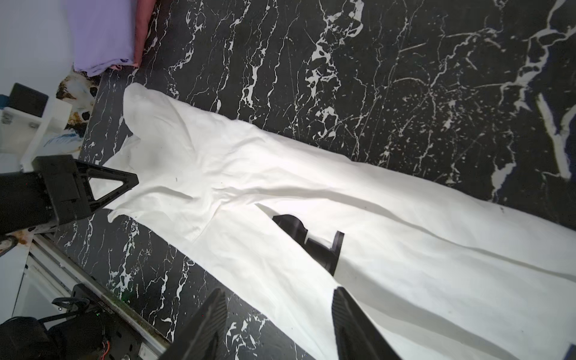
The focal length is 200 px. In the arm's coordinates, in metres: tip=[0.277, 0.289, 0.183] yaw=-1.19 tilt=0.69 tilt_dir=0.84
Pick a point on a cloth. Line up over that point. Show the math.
Cloth: pixel (457, 270)
Going straight down, the gripper lands at: (327, 246)
Error right in the picture ≈ 0.131 m
Error up in the picture ≈ -0.016 m
Picture right, in the arm's axes = (cos(yaw), sin(yaw)) = (cos(-1.19), sin(-1.19)) = (0.372, -0.928)
Picture up, in the arm's axes = (-sin(yaw), cos(yaw)) = (0.928, 0.372)
Move = error right · picture right + error up · picture up = 0.131 · (0.372, -0.928) + (-0.016) · (0.928, 0.372) = (0.034, -0.128) m
Target = tip + move = (0.277, 0.289) + (0.034, -0.128) = (0.311, 0.161) m
Distance to move = √(0.034² + (-0.128)²) = 0.132 m
Lined up already (within 0.02 m)? 0.132 ≥ 0.02, so no
